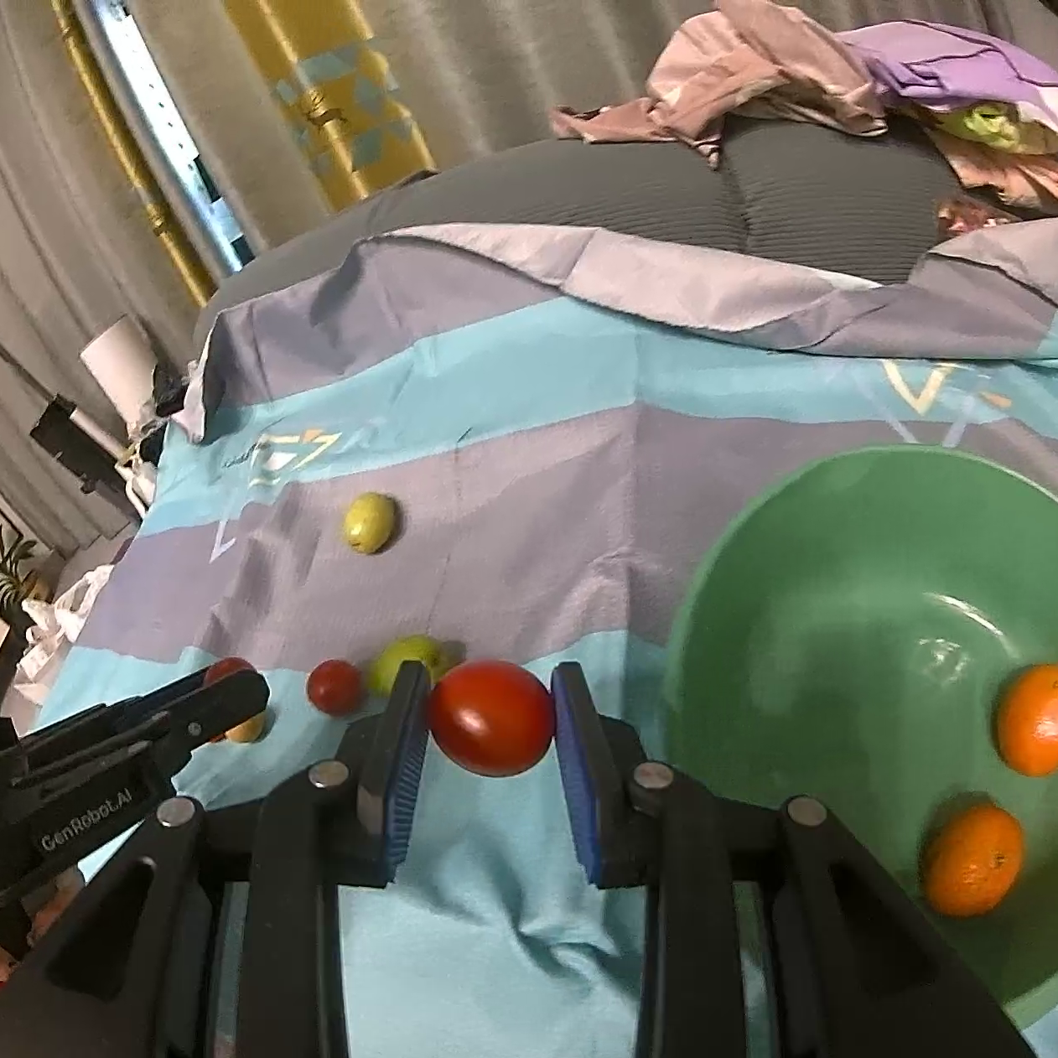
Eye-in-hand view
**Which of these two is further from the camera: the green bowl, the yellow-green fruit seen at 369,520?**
The yellow-green fruit

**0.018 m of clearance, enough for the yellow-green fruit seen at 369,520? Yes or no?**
No

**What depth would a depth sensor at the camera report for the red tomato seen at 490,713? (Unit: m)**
Approximately 0.106 m

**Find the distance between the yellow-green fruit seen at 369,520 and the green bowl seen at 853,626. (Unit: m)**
Approximately 0.296 m

